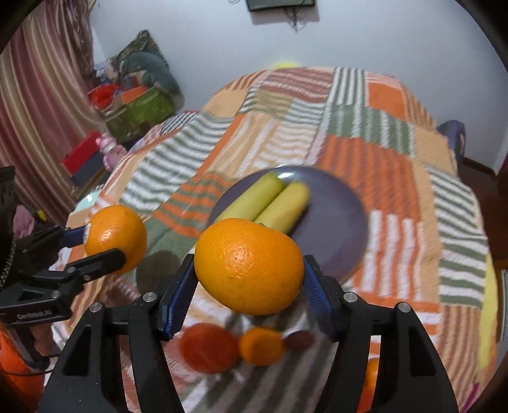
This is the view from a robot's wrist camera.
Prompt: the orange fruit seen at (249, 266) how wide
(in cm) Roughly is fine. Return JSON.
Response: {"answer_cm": 6}

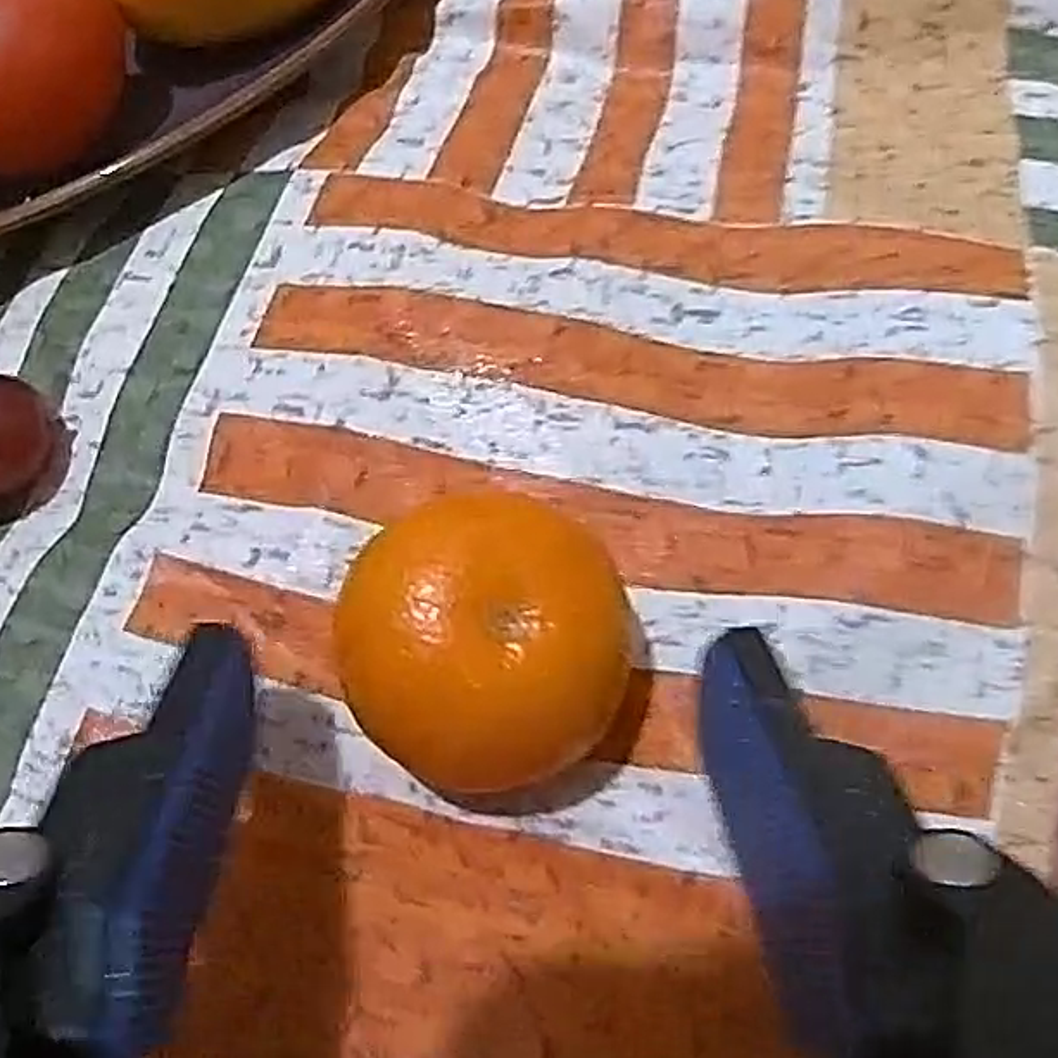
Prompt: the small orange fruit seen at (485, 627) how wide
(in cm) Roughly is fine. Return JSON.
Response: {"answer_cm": 3}

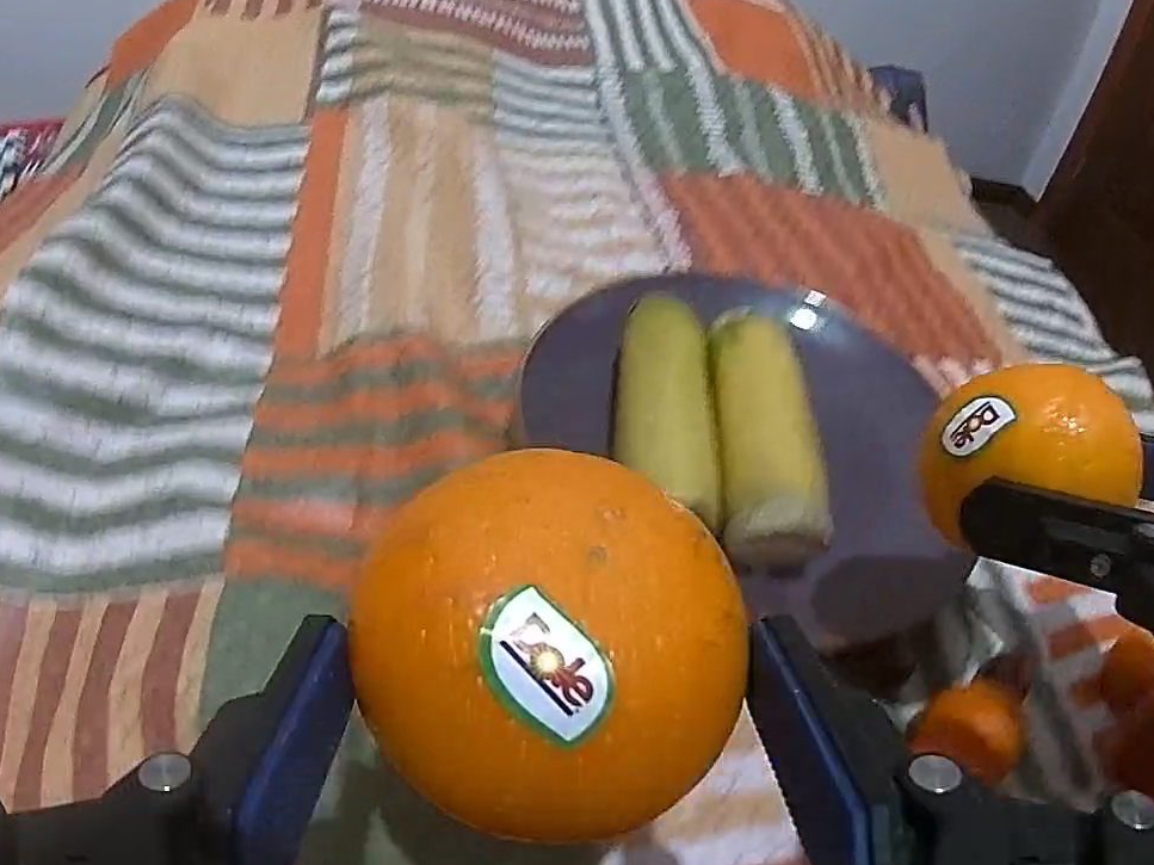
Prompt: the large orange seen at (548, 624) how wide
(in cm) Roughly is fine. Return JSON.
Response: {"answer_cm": 6}

